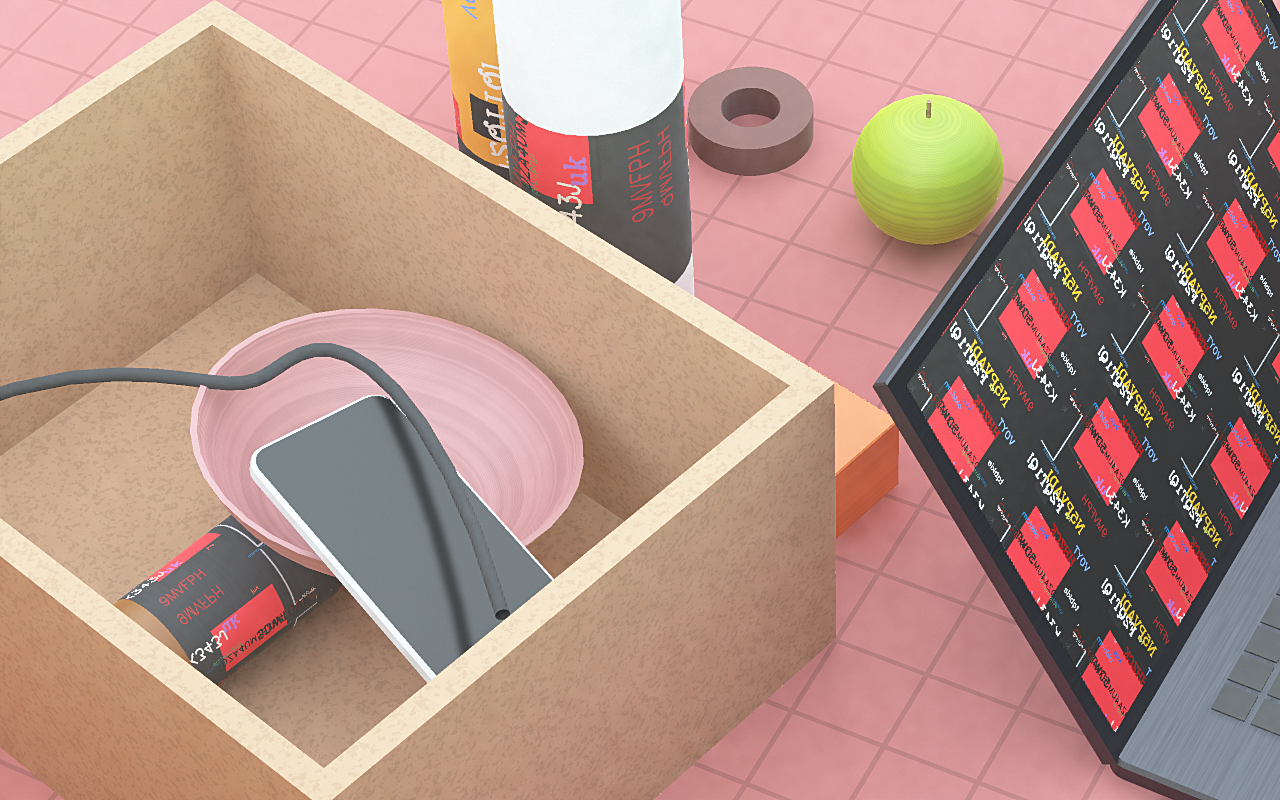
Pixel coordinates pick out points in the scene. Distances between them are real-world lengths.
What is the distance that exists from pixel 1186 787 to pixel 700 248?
0.42 metres

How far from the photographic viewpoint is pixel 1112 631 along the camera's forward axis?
58.19 inches

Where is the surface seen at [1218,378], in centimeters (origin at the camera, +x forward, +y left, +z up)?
(155.3, -27.0, 1.0)

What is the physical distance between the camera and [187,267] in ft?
5.53

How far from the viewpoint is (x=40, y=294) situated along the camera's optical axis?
1611 mm

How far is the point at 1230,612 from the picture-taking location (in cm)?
152.9

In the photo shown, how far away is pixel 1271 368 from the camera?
1.58 m

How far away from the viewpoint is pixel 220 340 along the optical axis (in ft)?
5.56

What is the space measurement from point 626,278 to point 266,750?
294 mm

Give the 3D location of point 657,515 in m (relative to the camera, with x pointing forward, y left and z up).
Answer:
(1.374, -0.007, -0.048)

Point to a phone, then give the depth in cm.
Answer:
(394,529), 144.7 cm

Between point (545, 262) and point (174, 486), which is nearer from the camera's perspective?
point (545, 262)

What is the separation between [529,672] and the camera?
1.35 meters

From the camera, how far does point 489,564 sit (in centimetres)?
140.0

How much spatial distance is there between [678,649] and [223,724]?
8.68 inches

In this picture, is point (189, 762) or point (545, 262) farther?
point (545, 262)

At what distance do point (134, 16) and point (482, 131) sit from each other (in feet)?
0.92

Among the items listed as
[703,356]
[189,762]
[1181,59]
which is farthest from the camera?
[1181,59]
